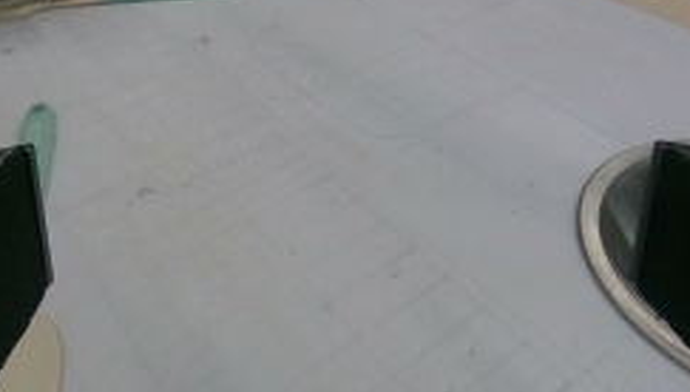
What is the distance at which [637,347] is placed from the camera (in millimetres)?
245

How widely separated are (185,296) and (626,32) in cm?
32.1

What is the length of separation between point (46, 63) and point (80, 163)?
0.369 feet

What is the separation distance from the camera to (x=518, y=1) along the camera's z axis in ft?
1.43

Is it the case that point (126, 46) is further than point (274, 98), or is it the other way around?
point (126, 46)

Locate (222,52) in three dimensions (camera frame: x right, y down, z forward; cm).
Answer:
(-7.9, -9.3, 38.9)

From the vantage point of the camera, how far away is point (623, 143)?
0.33m

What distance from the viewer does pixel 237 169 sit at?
1.016 ft

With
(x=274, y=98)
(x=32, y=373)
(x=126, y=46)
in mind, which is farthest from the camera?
(x=126, y=46)

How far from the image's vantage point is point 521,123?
1.107 feet

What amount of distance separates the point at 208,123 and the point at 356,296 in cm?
13.8

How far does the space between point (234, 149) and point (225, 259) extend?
0.07 meters

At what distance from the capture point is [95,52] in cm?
38.9

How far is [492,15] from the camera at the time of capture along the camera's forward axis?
1.380 feet

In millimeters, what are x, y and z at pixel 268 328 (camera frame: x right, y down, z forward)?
(-31, 51, 246)

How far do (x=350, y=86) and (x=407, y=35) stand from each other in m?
0.07

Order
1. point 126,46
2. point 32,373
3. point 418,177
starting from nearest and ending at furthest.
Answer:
point 32,373
point 418,177
point 126,46

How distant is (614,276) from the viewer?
0.868 feet

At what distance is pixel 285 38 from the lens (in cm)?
40.2

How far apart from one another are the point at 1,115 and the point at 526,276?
296mm

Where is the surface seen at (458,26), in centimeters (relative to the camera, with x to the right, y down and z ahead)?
(7.4, -11.2, 41.1)

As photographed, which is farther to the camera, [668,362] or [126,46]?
[126,46]

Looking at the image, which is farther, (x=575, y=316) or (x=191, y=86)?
(x=191, y=86)
